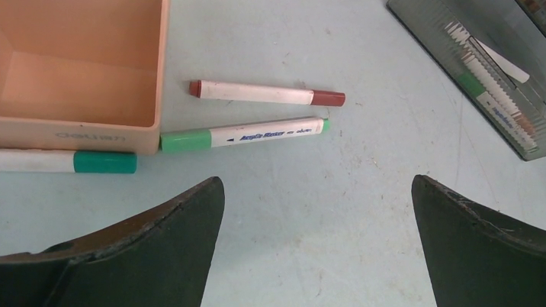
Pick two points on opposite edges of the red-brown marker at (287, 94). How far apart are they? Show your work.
Real span ≈ 12.2 cm
Edge pixels: (189, 88), (344, 98)
Span in pixels = √((344 - 189)² + (98 - 88)²) = 155 px
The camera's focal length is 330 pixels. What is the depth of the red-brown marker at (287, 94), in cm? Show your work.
Distance = focal length · real span / span in pixels = 330 · 12.2 / 155 = 26.0 cm
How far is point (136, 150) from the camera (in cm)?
19.4
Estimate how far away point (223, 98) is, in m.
0.237
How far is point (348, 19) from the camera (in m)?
0.328
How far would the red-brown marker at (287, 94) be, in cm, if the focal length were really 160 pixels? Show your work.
Distance = focal length · real span / span in pixels = 160 · 12.2 / 155 = 12.6 cm
